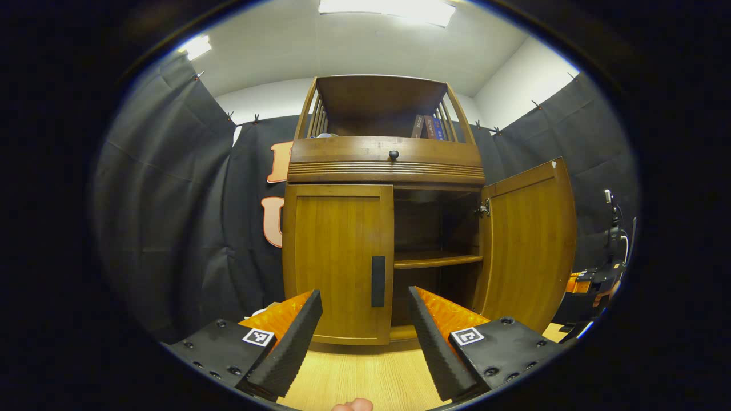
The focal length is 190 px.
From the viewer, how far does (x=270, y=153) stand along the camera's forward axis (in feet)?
3.21

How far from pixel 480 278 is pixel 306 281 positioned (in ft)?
1.66

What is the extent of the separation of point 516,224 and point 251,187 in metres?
1.22

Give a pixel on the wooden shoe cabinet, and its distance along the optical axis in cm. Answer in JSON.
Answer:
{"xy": [385, 160], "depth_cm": 47.5}

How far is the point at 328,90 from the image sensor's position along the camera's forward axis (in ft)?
2.25

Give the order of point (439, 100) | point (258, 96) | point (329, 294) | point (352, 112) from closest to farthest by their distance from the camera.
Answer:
point (329, 294) < point (439, 100) < point (352, 112) < point (258, 96)

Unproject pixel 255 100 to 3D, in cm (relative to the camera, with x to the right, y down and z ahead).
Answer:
(-117.2, -132.6, 138.6)

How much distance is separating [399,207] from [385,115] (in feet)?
1.89

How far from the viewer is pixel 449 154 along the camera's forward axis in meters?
0.48

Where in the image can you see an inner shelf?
(437, 260)

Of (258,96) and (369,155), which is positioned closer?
(369,155)

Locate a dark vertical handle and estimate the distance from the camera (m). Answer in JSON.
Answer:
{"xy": [378, 281], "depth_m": 0.402}

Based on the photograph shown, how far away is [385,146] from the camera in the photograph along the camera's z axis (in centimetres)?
48.6

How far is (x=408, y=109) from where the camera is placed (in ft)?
2.66

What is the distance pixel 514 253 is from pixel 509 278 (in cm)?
7.7

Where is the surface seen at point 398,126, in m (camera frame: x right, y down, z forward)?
(0.187, -0.506, 0.889)

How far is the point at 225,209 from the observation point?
32.26 inches

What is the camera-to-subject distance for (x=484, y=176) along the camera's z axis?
0.46 m

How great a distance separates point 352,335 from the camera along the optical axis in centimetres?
40.0

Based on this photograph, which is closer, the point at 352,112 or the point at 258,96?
the point at 352,112
